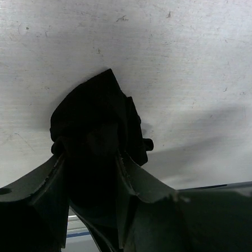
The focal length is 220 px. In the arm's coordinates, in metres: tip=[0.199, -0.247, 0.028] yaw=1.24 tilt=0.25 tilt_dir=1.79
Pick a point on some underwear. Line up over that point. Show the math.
Underwear: pixel (92, 105)
Where the gripper would land: (94, 147)
Offset right in the picture ≈ 0.001 m
Offset up in the picture ≈ 0.031 m
Picture right, in the arm's axes = (cos(yaw), sin(yaw)) = (cos(1.24), sin(1.24)) = (0.325, 0.946)
Picture up, in the arm's axes = (-sin(yaw), cos(yaw)) = (-0.946, 0.325)
Move = offset right × picture right + offset up × picture up = 0.001 × (0.325, 0.946) + 0.031 × (-0.946, 0.325) = (-0.029, 0.011) m
Goal = tip + move = (0.199, -0.247) + (-0.029, 0.011) = (0.170, -0.236) m
Distance to move = √((-0.029)² + 0.011²) = 0.031 m
Lined up before the move (within 0.02 m)? 0.031 ≥ 0.02, so no
